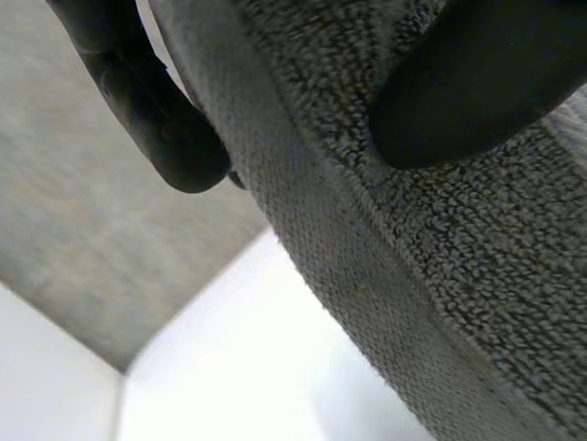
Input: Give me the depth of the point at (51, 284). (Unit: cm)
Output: 60
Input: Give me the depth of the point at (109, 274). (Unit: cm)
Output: 61
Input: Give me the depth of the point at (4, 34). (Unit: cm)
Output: 52
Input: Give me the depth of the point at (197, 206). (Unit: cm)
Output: 61
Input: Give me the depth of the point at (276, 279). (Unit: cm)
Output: 51
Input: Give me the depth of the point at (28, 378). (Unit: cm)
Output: 48
